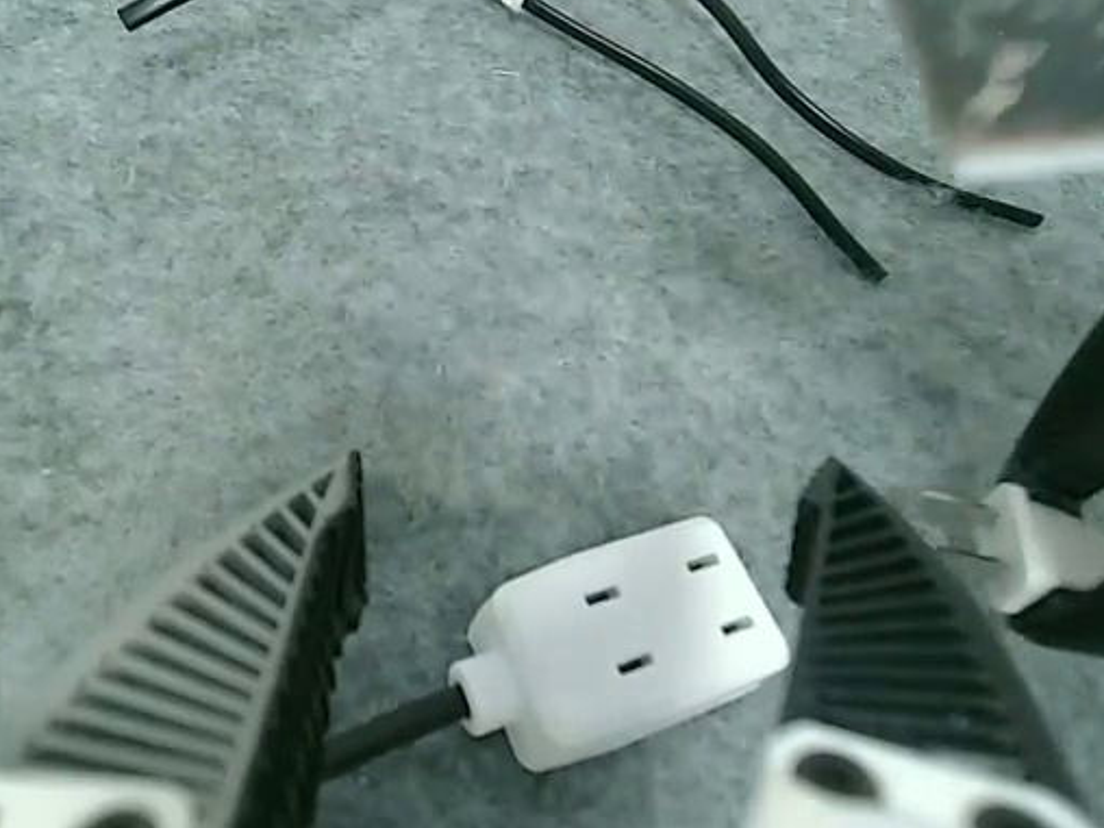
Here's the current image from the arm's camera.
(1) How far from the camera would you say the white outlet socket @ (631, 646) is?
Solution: Roughly 0.164 meters from the viewpoint.
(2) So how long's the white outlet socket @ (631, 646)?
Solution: It's about 0.059 meters long.
